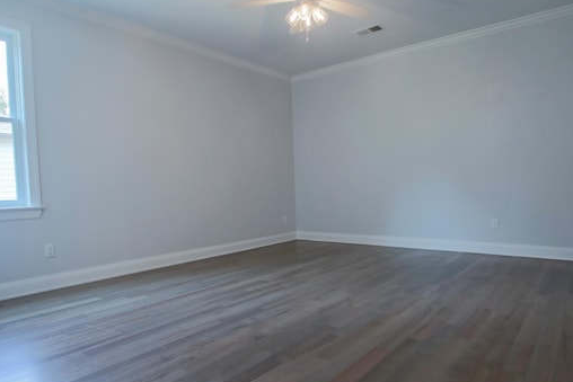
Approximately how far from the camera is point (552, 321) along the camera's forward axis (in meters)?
2.22

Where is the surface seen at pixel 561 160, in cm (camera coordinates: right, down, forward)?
(313, -34, 391)

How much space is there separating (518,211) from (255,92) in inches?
158

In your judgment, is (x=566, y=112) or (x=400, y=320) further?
(x=566, y=112)

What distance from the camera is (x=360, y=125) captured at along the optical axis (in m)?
5.57

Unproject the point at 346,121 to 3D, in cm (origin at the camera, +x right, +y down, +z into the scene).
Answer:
(98, -111, 573)

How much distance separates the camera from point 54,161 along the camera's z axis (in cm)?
358

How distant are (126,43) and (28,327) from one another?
3051mm

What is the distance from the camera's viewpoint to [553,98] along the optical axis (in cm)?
396

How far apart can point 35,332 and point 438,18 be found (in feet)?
15.7

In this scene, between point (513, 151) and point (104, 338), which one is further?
point (513, 151)

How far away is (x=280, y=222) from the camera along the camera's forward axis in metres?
6.07

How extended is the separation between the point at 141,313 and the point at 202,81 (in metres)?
3.23

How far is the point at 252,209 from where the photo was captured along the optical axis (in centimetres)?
557

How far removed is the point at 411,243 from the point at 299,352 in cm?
351

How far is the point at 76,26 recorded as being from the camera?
375 centimetres

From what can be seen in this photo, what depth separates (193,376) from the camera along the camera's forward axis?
69.4 inches

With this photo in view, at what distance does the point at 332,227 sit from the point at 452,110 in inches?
100

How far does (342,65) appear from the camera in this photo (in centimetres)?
566

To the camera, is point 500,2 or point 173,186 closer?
point 500,2

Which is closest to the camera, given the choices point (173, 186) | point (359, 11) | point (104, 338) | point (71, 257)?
point (104, 338)

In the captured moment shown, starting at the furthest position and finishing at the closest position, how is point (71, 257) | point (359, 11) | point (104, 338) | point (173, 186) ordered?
point (173, 186) > point (71, 257) > point (359, 11) > point (104, 338)

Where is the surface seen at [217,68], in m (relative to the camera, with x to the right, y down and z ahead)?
(-0.95, -1.70, 5.10)
